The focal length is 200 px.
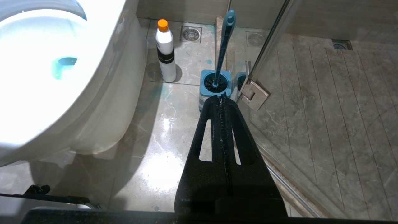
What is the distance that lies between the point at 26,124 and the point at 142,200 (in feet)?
1.455

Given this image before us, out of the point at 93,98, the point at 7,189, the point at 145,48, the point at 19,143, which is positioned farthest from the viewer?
the point at 145,48

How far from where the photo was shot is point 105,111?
1.911 feet

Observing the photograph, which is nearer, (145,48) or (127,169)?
(127,169)

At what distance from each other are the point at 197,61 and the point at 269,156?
50.9 centimetres

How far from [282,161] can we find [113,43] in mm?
611

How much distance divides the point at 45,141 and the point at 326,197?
793 millimetres

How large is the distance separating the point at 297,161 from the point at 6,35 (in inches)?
35.80

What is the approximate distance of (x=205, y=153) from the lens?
68.6 centimetres

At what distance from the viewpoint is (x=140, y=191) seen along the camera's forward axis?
0.669 meters

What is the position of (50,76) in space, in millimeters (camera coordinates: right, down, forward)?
(-435, -105, 574)

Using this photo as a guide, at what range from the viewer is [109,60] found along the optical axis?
1.387ft

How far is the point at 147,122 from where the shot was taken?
2.516ft

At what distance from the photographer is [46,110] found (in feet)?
1.087

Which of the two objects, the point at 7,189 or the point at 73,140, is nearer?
the point at 73,140

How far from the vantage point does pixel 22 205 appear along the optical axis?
418 mm

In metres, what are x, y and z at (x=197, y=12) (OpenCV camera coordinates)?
(-0.015, -0.478, 0.948)

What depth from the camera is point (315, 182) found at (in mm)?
672

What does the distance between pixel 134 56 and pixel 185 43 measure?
291 mm

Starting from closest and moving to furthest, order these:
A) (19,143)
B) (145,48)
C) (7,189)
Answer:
(19,143), (7,189), (145,48)

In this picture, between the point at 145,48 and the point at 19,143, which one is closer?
the point at 19,143

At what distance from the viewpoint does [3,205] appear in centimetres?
41.1

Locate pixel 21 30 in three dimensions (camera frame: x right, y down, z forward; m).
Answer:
(-0.467, -0.215, 0.517)
